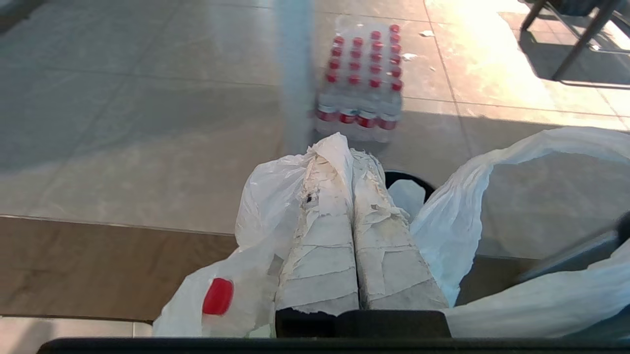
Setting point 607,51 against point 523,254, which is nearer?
point 523,254

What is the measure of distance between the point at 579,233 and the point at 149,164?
4.124 ft

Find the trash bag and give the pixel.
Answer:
(462, 206)

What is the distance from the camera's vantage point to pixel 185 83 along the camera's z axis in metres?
1.187

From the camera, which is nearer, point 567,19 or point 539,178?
point 539,178

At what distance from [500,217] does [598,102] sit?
0.839m

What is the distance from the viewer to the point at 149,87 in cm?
116.4

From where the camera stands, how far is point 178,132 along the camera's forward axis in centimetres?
102.8

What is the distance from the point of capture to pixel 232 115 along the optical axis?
108.9 cm

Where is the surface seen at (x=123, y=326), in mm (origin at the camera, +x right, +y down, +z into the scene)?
(-412, 315, 680)

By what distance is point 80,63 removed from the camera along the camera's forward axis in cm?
123.1

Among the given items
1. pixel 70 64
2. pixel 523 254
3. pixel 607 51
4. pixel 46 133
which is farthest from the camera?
pixel 607 51

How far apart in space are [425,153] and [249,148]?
0.570m

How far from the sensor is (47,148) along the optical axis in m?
0.964

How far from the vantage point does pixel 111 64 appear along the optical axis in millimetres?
1237

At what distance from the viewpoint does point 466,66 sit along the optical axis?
137.2 cm

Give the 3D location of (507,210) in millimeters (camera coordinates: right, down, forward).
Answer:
(561, 89, 918)

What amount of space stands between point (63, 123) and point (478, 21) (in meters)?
1.904
